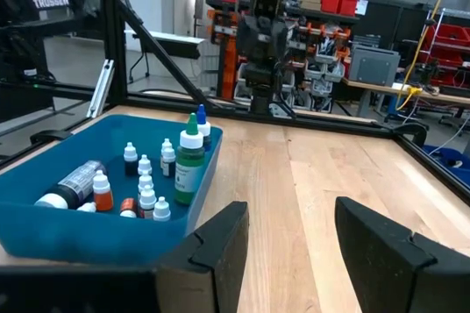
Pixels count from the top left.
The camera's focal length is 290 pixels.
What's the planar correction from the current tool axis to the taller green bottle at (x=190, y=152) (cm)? left by 10.2 / down by 5.8
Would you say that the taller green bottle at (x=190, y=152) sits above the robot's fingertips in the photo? Yes
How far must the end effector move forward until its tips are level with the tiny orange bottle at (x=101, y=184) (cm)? 18.7
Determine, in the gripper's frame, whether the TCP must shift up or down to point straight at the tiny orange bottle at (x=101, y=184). down
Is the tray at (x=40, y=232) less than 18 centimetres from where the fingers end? No
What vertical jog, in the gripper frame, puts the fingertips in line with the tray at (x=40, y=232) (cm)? down by 8.2
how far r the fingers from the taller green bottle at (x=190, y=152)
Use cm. 25.8
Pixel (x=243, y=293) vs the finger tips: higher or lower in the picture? Lower
